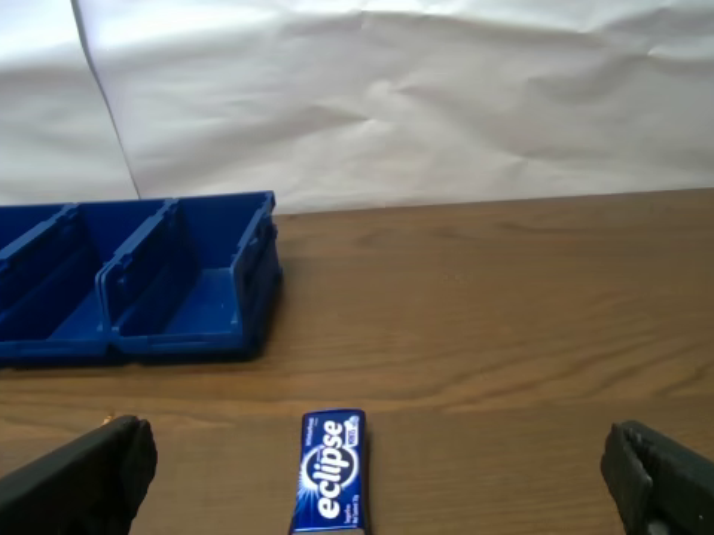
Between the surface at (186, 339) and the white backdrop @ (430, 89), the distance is 375 millimeters.
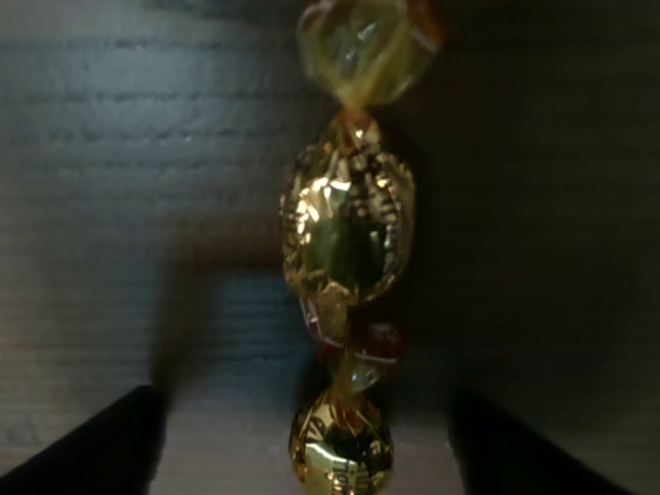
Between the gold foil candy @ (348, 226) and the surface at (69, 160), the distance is 49 millimeters.
